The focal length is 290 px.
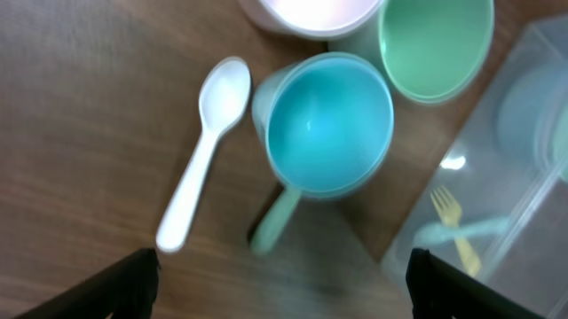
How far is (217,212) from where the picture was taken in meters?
0.240

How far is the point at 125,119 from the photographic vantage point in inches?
7.81

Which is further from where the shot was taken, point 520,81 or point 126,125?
point 520,81

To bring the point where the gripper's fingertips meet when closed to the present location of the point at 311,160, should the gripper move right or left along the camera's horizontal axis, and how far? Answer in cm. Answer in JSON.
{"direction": "right", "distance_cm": 2.0}

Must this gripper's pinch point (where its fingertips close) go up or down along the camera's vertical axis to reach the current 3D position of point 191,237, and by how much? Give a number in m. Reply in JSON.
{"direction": "down", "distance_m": 0.031}

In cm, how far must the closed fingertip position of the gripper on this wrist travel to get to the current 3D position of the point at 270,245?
17.5

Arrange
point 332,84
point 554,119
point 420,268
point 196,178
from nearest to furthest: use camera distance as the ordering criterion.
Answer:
point 420,268, point 332,84, point 196,178, point 554,119

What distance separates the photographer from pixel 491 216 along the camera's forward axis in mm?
344

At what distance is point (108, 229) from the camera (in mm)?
217

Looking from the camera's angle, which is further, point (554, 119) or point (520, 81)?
point (520, 81)

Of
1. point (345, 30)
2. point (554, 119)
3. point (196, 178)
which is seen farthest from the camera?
point (554, 119)

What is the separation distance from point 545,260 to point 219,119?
0.505m

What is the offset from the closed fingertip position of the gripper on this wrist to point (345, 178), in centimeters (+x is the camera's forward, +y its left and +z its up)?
(8.0, -3.8, 2.3)

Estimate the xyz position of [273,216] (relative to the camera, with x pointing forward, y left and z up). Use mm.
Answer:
(256, 9, -50)

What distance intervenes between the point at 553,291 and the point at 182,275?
55.9cm

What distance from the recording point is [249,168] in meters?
0.237

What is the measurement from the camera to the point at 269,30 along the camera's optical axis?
0.686ft

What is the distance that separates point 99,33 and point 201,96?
72 mm

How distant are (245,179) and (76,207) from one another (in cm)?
12.4

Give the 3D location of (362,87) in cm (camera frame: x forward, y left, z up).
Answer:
(16.5, -4.5, 4.2)

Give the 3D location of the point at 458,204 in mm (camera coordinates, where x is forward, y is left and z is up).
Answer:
(319, -194, -49)

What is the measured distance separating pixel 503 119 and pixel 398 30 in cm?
16.7

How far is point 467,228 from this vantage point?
32.8 cm

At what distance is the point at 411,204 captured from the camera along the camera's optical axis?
302mm

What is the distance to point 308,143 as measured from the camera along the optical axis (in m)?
0.219

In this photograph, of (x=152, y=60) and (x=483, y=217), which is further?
(x=483, y=217)

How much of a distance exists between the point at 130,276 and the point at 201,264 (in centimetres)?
18.3
